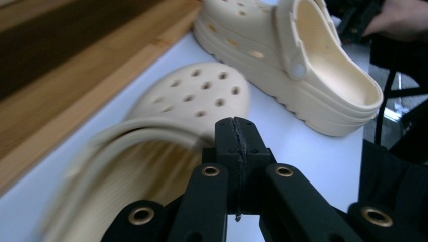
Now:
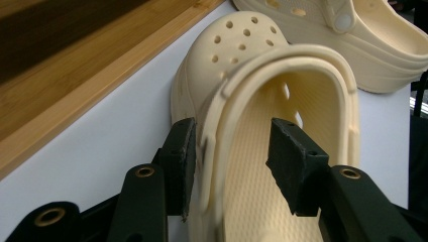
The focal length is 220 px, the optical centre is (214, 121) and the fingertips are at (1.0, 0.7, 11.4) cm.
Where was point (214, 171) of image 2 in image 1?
out of view
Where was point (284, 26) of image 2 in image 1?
[243, 66]
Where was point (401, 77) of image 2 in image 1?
[350, 124]
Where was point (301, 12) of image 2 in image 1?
[259, 55]
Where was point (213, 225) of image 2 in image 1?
out of view
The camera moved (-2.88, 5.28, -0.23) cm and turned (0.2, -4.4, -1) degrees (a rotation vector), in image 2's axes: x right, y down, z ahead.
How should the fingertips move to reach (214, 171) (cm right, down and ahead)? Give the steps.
Same point in image 1: out of view, so can't triangulate
Depth by eye ≈ 9.4 cm
Right of the camera = (x − centre x) × depth / focal length = (214 − 214) × 9.4 / 220 = 0.0 cm
Down from the camera = (y − centre y) × depth / focal length = (171 − 121) × 9.4 / 220 = 2.1 cm
From the fingertips = (right, down, depth) − fingertips = (0.0, 2.1, 9.4) − (1.0, 0.7, 11.4) = (-1.0, 1.4, -2.0) cm
Between the fingers? yes
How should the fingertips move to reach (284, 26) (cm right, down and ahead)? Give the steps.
Same point in image 1: (243, 66)
Lens distortion: small
With the camera's turn undone = (243, 66) rotated by (-0.2, 4.4, 1) degrees = (261, 67)
Disparity in y = 67 − 26 = 41 px
Pixels from centre = 67 − 121 = -54 px
Depth = (focal length × move down − pixels from centre × move ahead) / disparity = (220 × 5.28 − (-54) × (-0.23)) / 41 = (1161.6 − 12.42) / 41 = 1149.18 / 41 = 28.0 cm
Right of the camera = (x − centre x) × depth / focal length = (284 − 214) × 28.0 / 220 = 8.9 cm
Down from the camera = (y − centre y) × depth / focal length = (26 − 121) × 28.0 / 220 = -12.1 cm
From the fingertips = (right, down, depth) − fingertips = (8.9, -12.1, 28.0) − (1.0, 0.7, 11.4) = (7.9, -12.8, 16.6) cm
Between the fingers? no
